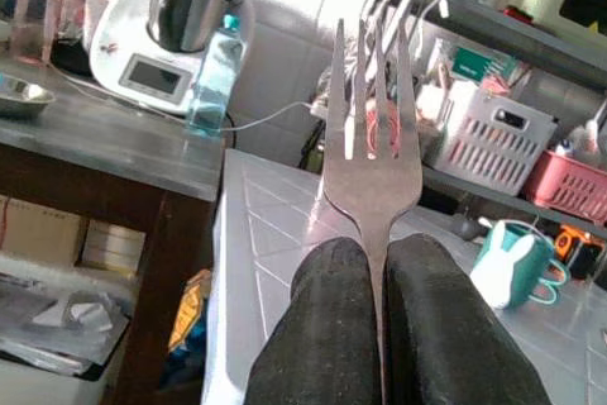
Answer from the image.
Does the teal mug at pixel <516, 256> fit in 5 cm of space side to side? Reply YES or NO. NO
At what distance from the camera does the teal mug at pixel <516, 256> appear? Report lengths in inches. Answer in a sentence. The range from the camera to the teal mug at pixel <516, 256> is 24.2 in.
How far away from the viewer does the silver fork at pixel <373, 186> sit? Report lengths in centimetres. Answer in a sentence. From the lens, the silver fork at pixel <373, 186> is about 11.8 cm away.
